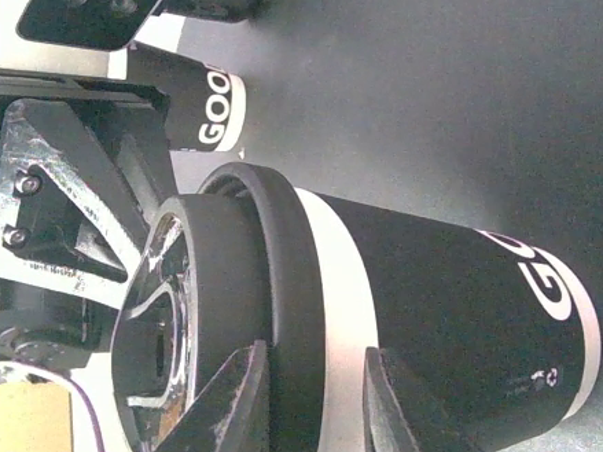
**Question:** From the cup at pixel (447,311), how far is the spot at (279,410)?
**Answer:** It comes to 4.7 centimeters.

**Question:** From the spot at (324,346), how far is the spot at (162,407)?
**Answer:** It comes to 4.8 centimeters.

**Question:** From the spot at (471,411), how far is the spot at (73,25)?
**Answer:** It comes to 16.9 centimeters.

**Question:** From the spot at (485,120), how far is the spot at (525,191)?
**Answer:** It comes to 3.4 centimeters.

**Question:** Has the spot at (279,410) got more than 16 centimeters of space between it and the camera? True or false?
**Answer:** false

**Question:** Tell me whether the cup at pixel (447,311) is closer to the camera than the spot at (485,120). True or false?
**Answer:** true

